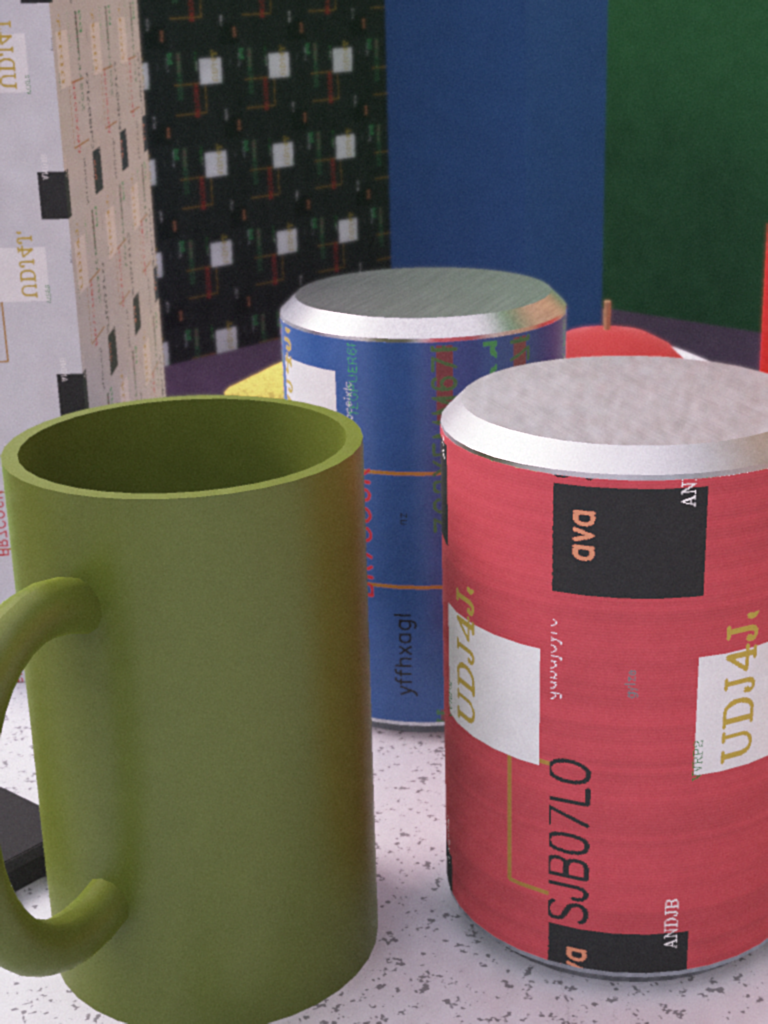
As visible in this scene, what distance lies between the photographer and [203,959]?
0.293 meters

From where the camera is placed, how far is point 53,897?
1.015 feet

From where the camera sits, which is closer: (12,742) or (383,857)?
(383,857)

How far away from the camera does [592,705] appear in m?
0.287

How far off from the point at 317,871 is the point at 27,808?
9.6 cm

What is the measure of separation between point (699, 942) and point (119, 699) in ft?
0.398

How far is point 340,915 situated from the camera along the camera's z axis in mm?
305

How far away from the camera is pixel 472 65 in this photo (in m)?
2.553

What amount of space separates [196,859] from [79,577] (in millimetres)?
57

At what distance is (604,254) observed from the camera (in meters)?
3.786

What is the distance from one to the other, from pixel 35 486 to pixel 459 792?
10.7 centimetres

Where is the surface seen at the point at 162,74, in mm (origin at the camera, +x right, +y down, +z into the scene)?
(-451, -892, 3211)

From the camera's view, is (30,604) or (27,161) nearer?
(30,604)

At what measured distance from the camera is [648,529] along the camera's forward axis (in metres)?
0.274

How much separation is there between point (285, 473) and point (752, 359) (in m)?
3.100

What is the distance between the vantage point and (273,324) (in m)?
3.574

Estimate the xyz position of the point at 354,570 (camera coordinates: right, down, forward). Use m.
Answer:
(-0.005, 0.011, 0.291)

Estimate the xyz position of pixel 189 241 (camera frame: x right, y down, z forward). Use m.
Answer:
(-0.414, -0.576, 3.352)

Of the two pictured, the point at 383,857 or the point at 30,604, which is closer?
the point at 30,604

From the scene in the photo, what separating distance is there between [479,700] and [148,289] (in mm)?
285

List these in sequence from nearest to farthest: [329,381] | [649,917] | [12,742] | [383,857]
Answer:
1. [649,917]
2. [383,857]
3. [329,381]
4. [12,742]

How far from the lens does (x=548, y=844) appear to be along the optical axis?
300 mm

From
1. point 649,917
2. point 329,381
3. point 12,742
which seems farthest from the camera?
point 12,742
